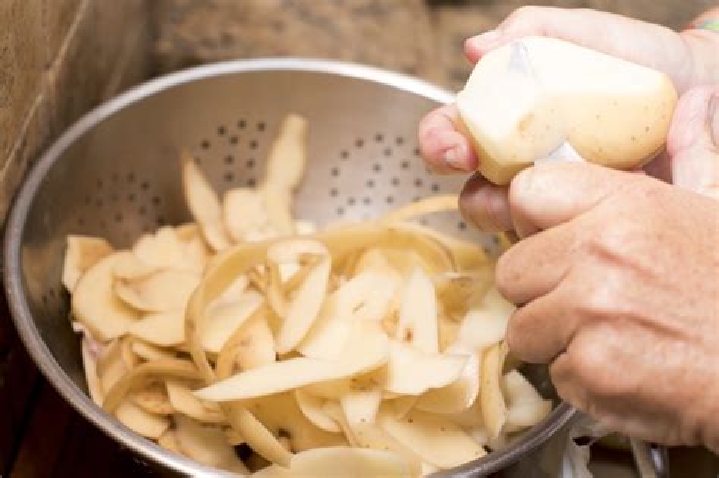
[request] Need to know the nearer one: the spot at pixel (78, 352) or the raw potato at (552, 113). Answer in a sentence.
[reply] When the spot at pixel (78, 352) and the raw potato at (552, 113) are compared by distance to the camera, the closer is the raw potato at (552, 113).
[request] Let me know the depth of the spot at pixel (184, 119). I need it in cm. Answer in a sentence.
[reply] Relative to the camera, the spot at pixel (184, 119) sits at a depth of 95.9 cm.
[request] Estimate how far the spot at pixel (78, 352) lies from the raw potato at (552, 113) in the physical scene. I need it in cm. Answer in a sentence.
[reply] The vector from the raw potato at (552, 113) to the spot at pixel (78, 352) has a length of 32.8 cm.
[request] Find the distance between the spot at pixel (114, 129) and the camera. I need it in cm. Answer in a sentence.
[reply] The spot at pixel (114, 129) is at a depth of 91.4 cm.
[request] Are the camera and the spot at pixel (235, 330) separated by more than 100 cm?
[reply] No.
